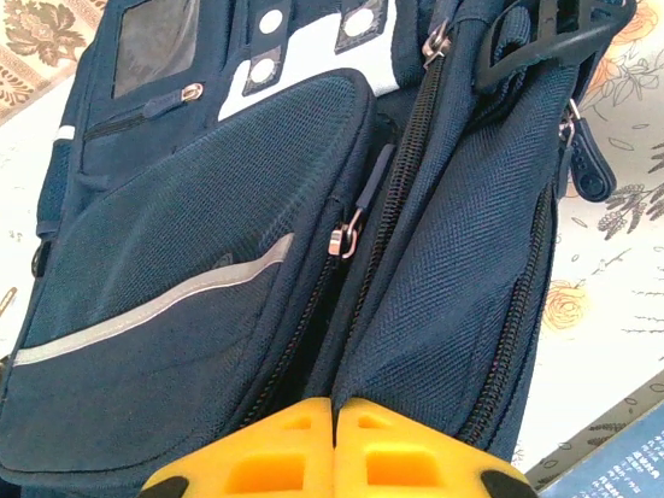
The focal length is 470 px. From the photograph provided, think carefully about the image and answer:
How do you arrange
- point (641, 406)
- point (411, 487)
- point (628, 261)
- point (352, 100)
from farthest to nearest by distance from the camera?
point (628, 261), point (641, 406), point (352, 100), point (411, 487)

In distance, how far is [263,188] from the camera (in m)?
0.17

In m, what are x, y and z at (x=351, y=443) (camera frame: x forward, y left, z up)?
(0.072, -0.003, -0.030)

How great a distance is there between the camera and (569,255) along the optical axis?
0.24 meters

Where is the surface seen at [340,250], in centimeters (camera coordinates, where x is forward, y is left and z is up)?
(12.9, -0.2, 0.0)

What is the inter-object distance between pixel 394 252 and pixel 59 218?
0.29m

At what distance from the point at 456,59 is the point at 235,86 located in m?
0.15

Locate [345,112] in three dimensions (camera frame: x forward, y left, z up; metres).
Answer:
(0.162, -0.005, 0.047)

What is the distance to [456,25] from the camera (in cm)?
14.6

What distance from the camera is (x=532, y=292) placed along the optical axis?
0.11 metres

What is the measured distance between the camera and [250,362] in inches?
4.92

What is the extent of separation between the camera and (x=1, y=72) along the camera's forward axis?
0.45m

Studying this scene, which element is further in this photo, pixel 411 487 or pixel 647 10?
pixel 647 10

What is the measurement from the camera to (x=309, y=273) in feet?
0.43

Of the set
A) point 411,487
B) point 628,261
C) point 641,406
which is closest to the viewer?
point 411,487

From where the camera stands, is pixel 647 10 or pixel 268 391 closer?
pixel 268 391

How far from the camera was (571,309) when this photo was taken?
0.747 ft

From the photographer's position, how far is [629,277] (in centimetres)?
22.4

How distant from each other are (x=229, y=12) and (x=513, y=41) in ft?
0.72

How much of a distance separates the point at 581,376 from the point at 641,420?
0.03 meters

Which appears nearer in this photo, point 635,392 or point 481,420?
point 481,420

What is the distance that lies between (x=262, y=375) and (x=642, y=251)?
19.9 centimetres

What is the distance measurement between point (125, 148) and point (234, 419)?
0.23 metres
